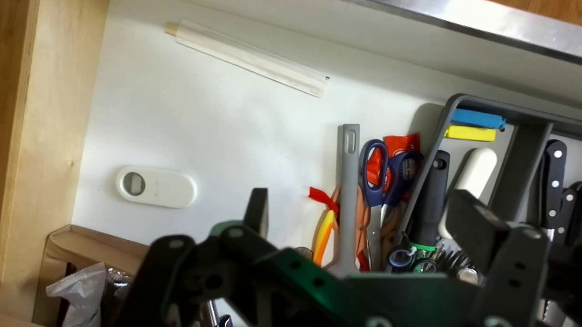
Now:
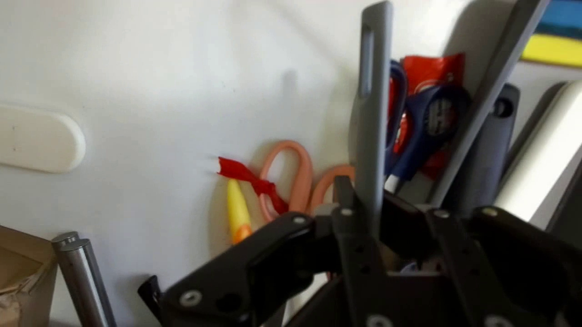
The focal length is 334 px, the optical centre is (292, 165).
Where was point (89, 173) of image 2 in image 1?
[198, 208]
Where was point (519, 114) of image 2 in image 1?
[450, 166]
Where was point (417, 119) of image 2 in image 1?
[395, 170]
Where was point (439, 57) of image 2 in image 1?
[405, 136]
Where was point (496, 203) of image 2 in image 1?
[442, 217]
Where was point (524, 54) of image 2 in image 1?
[449, 135]
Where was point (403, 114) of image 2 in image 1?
[388, 168]
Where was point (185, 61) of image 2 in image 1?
[259, 141]
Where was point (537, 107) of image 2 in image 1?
[461, 162]
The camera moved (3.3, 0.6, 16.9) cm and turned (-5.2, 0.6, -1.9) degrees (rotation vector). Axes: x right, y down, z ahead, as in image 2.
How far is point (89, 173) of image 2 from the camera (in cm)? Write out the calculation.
Match in image 1: (198, 208)
Lens distortion: small
Corrected for the turn = (198, 208) rotated by (5.2, -0.6, 1.9) degrees = (194, 174)
Disparity in x = 194 - 89 = 105 px
Pixels from centre = 194 - 292 = -98 px
Depth = (focal length * move right - pixels from centre * move ahead) / disparity = (334 * 3.3 - (-98) * 16.9) / 105 = (1102.2 - (-1656.2)) / 105 = 2758.4 / 105 = 26.3 cm
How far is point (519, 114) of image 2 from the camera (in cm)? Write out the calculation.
Match in image 1: (450, 166)
Lens distortion: small
Corrected for the turn = (450, 166) rotated by (5.2, -0.6, 1.9) degrees = (447, 141)
Disparity in x = 447 - 519 = -72 px
Pixels from centre = 447 - 292 = 155 px
Depth = (focal length * move right - pixels from centre * move ahead) / disparity = (334 * 3.3 - 155 * 16.9) / (-72) = (1102.2 - 2619.5) / (-72) = -1517.3 / (-72) = 21.1 cm
